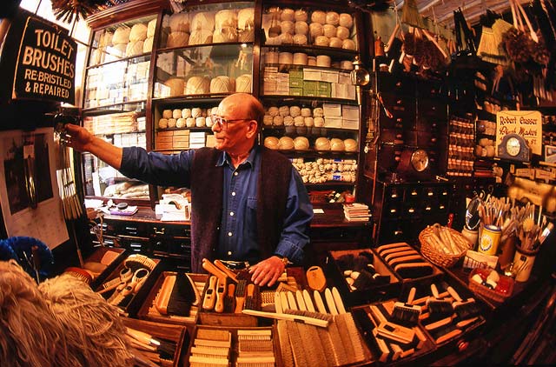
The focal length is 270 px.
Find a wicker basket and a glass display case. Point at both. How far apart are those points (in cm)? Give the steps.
Wicker basket: at (437, 253), depth ≈ 122.6 cm
Glass display case: at (312, 92), depth ≈ 223.2 cm
Difference across the image ≈ 117.5 cm
Depth difference = 223.2 - 122.6 = 100.6 cm
Total distance = √(difference across the image² + depth difference²) = √(117.5² + 100.6²) = 154.7 cm
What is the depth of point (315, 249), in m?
2.127
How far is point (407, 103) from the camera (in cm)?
223.8
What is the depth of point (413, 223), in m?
2.186
